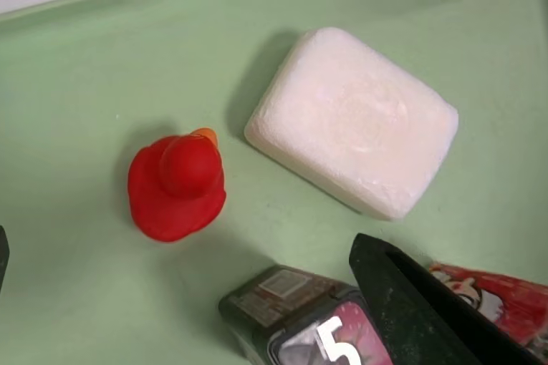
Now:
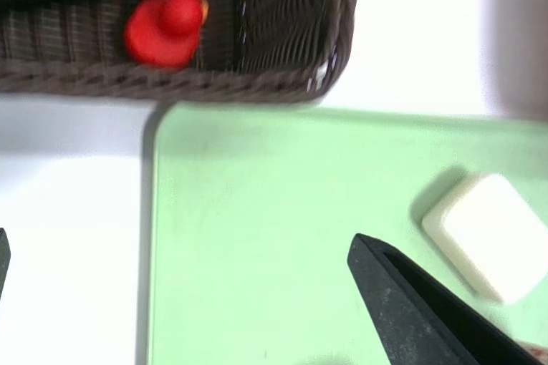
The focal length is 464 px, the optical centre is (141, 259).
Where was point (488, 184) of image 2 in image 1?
[318, 50]
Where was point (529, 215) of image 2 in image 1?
[399, 75]
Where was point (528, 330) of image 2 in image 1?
[450, 242]
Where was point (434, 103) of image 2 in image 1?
out of view
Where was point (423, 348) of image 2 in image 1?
on the gripper
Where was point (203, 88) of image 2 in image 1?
out of view
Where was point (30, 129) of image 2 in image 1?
out of view
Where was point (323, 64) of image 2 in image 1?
out of view
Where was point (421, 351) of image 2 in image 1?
on the gripper
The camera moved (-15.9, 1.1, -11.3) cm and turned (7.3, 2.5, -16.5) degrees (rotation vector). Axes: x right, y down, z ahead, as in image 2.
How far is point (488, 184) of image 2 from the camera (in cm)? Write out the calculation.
Match in image 1: (318, 50)
Lens distortion: small
Without the rotation = (318, 50) rotated by (-7.3, -2.5, 16.5) degrees = (330, 171)
Shift in x = 330 − 488 = -158 px
Pixels from centre = 330 − 141 = 189 px
Depth = (focal length × move right − pixels from centre × move ahead) ÷ shift = (464 × (-15.9) − 189 × (-11.3)) ÷ (-158) = (-7377.6 − (-2135.7)) ÷ (-158) = -5241.9 ÷ (-158) = 33.2 cm
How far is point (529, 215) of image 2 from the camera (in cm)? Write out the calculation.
Match in image 1: (399, 75)
Lens distortion: small
Without the rotation = (399, 75) rotated by (-7.3, -2.5, 16.5) degrees = (397, 216)
Shift in x = 397 − 529 = -132 px
Pixels from centre = 397 − 141 = 256 px
Depth = (focal length × move right − pixels from centre × move ahead) ÷ shift = (464 × (-15.9) − 256 × (-11.3)) ÷ (-132) = (-7377.6 − (-2892.8)) ÷ (-132) = -4484.8 ÷ (-132) = 34.0 cm
